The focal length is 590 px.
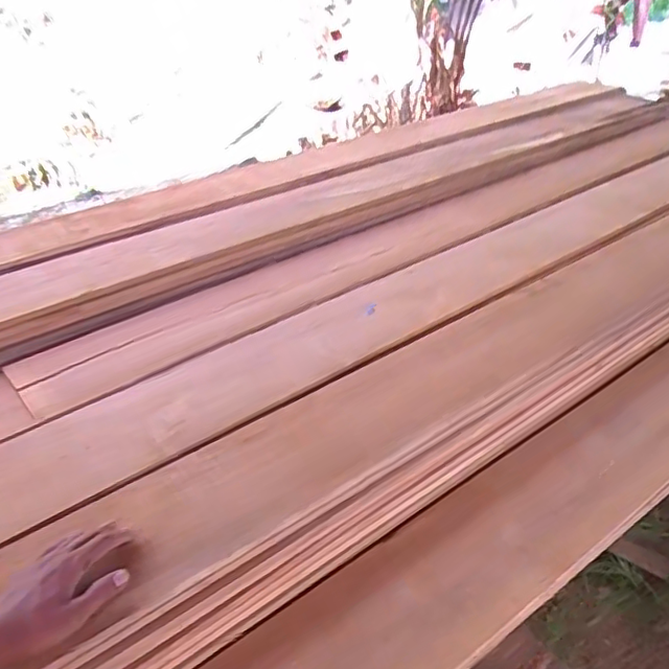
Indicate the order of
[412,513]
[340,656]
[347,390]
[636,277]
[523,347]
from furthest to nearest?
1. [636,277]
2. [523,347]
3. [347,390]
4. [412,513]
5. [340,656]

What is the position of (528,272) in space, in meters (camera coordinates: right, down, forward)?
(0.410, -0.130, 1.238)

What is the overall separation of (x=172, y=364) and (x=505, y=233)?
823 millimetres

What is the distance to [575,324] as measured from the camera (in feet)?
3.523

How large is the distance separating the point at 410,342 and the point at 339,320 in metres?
0.144

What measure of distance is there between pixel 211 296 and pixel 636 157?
137.9cm

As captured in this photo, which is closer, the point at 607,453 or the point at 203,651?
the point at 203,651

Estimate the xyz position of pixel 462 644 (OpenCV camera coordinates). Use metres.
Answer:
(0.147, 0.356, 0.641)

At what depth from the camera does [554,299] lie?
113.4 cm

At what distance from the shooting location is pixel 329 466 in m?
0.781

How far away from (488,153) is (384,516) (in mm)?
1300

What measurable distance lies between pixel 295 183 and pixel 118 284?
56.2cm

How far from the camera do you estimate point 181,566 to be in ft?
2.163

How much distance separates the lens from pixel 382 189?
1547 millimetres

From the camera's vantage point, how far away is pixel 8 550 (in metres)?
0.706

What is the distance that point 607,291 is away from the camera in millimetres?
1155

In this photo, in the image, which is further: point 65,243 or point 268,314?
point 65,243

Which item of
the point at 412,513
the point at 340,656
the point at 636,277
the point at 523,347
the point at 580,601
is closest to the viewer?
the point at 340,656

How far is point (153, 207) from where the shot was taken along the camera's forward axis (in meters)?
1.426

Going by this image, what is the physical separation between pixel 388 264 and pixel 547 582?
740 millimetres

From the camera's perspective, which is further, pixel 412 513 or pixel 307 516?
pixel 412 513

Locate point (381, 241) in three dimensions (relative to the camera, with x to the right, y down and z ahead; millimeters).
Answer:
(107, -208, 1350)

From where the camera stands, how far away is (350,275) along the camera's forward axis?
123.0cm
